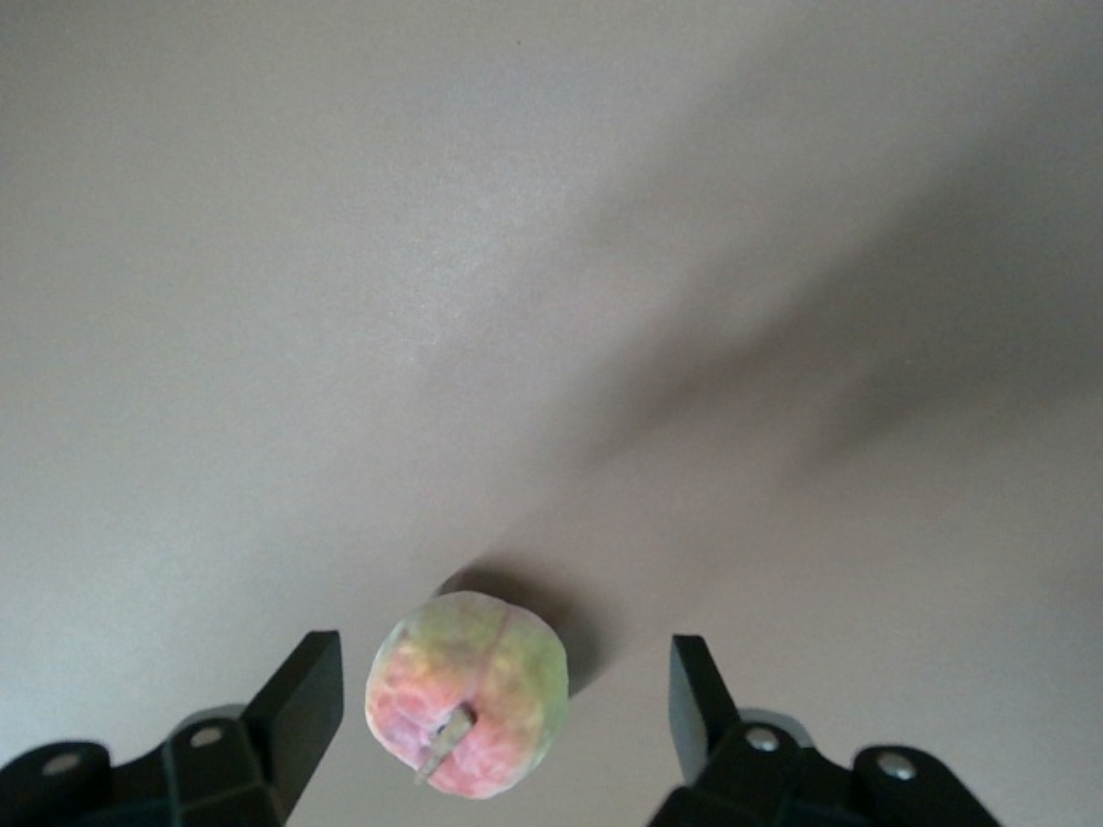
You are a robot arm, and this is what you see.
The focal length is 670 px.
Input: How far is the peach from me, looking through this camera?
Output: 22.3 centimeters
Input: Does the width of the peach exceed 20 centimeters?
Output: No
